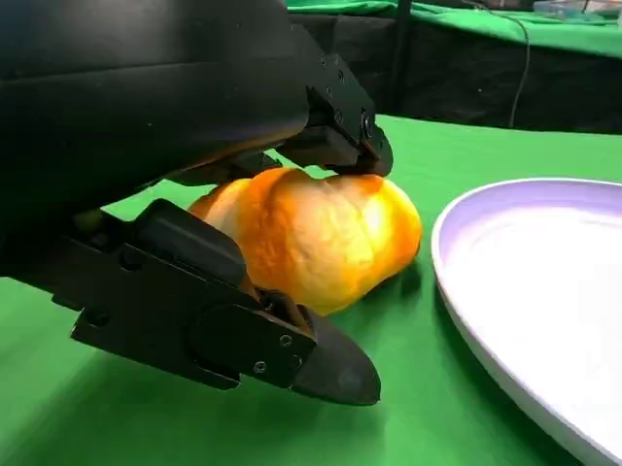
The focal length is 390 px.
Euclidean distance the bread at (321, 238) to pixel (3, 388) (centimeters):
11.6
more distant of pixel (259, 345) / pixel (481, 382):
pixel (481, 382)
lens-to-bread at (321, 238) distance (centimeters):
12.5
